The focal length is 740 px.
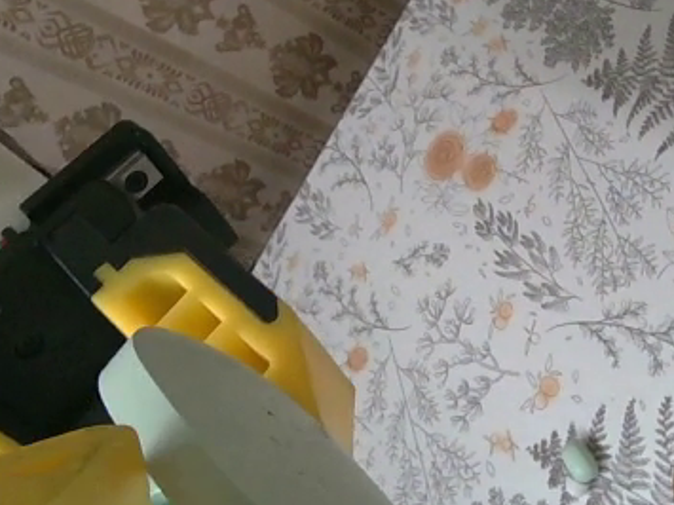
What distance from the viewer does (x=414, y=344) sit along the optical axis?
518mm

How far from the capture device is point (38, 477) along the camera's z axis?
81 mm

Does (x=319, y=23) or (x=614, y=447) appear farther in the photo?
(x=319, y=23)

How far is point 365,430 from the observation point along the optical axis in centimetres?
53.2

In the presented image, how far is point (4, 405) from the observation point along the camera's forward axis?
180 mm

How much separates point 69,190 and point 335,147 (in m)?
0.485

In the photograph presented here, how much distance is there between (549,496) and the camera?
0.410m

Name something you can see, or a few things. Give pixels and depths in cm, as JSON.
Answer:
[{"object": "raised lid", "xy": [264, 467], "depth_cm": 11.7}]

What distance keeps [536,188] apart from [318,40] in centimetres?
31.4

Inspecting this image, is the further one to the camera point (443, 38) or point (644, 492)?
point (443, 38)

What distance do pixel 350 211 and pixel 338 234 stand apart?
0.82 inches

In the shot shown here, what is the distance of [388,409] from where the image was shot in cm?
52.1

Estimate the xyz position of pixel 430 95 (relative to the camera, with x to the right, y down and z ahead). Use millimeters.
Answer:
(74, -124, 578)

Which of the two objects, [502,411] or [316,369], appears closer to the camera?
[316,369]

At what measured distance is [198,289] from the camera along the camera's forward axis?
15.5 cm

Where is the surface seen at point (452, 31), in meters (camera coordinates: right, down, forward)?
(0.093, -0.178, 0.579)

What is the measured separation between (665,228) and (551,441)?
0.441 ft

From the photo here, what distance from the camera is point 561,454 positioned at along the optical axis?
0.412 meters
